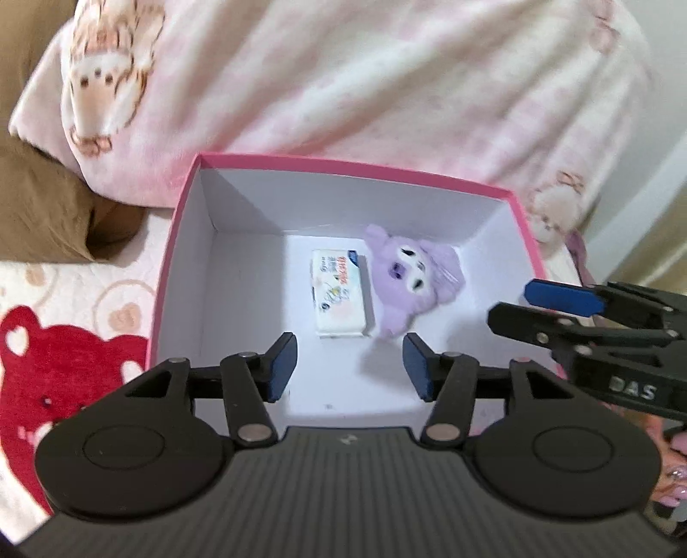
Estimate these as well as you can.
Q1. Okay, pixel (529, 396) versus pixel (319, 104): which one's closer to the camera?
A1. pixel (529, 396)

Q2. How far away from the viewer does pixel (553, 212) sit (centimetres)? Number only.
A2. 31.1

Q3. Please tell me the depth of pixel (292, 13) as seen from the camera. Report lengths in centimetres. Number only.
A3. 17.3

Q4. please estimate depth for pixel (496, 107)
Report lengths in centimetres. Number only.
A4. 24.1

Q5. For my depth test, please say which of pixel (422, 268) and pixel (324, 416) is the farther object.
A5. pixel (422, 268)

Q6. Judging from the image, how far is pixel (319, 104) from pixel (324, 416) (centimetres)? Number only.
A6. 25.2

